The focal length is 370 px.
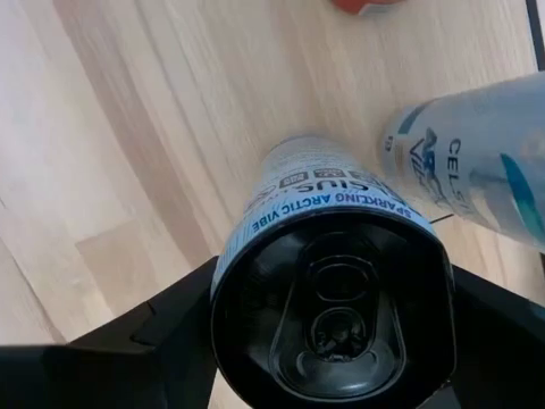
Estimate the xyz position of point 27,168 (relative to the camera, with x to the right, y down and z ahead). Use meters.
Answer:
(-0.172, -0.025, 0.268)

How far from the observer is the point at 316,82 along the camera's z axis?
0.700 ft

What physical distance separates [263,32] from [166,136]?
4.03 inches

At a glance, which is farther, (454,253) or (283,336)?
(454,253)

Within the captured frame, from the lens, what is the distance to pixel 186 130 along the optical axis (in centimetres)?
26.3

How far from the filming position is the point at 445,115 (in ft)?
0.467

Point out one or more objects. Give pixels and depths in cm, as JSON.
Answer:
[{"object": "white can", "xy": [326, 267], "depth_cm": 7.8}]

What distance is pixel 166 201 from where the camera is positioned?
27.5cm

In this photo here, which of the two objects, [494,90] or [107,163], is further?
[107,163]

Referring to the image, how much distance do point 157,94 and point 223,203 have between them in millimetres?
88

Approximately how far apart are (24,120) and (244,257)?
25.5 centimetres

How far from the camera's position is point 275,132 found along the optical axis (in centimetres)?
22.1

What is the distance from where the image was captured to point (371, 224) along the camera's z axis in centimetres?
7.6

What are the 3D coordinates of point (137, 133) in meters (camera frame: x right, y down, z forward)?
(-0.094, -0.050, 0.263)

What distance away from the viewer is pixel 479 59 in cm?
21.0

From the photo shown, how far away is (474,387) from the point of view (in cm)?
7.7

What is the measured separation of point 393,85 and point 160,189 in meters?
0.174

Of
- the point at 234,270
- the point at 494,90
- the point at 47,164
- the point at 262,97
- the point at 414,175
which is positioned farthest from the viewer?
the point at 47,164
